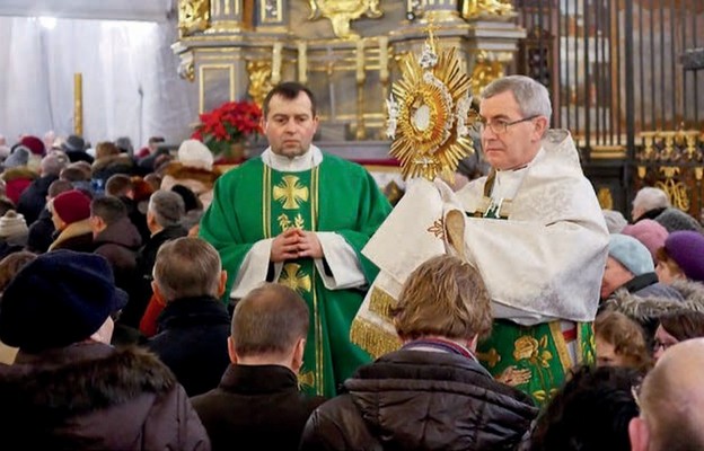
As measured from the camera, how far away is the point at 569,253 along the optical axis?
174 inches

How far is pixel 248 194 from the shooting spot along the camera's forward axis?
18.7 ft

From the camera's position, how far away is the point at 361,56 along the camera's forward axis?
39.0 feet

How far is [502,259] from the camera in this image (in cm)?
442

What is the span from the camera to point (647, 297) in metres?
5.05

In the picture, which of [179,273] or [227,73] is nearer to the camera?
[179,273]

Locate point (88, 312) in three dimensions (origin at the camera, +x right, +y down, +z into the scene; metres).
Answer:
(-0.63, 0.21, 3.38)

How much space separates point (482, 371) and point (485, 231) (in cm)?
109

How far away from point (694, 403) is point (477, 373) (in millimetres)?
879

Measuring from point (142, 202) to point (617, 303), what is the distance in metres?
4.57

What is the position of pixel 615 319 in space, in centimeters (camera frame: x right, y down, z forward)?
(85, 31, 455)

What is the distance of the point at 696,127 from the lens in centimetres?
1348

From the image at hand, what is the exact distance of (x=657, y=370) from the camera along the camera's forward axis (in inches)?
105

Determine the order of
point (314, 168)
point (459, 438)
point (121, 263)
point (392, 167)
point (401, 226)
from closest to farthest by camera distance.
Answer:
point (459, 438) < point (401, 226) < point (314, 168) < point (121, 263) < point (392, 167)

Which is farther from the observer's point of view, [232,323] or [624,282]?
[624,282]

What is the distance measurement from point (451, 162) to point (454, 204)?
0.53ft

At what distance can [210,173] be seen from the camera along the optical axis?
32.4 feet

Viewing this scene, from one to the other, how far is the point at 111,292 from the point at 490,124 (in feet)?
5.38

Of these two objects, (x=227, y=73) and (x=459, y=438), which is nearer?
(x=459, y=438)

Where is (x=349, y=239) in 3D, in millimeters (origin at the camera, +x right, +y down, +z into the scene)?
(-11, 55, 5430)

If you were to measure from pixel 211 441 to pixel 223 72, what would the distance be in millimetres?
8483

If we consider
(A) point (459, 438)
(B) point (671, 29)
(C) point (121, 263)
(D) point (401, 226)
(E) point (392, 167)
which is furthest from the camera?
(B) point (671, 29)

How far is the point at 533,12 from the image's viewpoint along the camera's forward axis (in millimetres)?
13219
